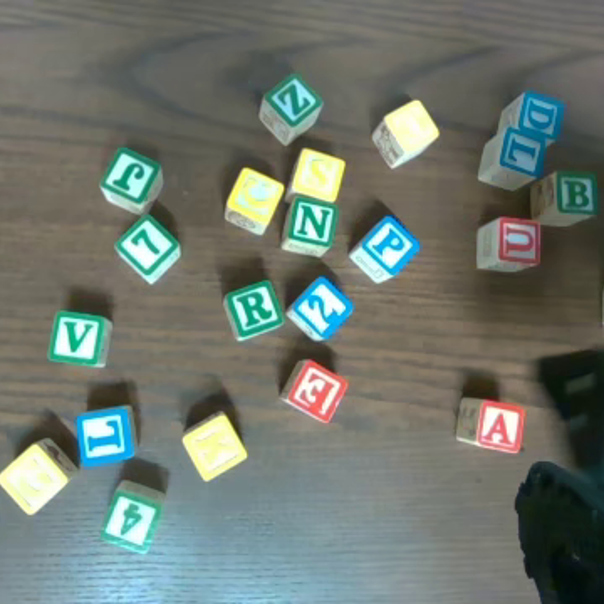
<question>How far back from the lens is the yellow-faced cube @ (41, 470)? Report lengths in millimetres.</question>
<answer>Approximately 318mm.</answer>
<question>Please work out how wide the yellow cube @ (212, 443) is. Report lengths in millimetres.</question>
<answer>Approximately 29mm.</answer>
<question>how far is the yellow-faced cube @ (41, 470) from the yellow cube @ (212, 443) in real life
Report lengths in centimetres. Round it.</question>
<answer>Approximately 10cm.</answer>
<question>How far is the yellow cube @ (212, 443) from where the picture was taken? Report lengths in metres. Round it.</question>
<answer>Approximately 0.33m.</answer>
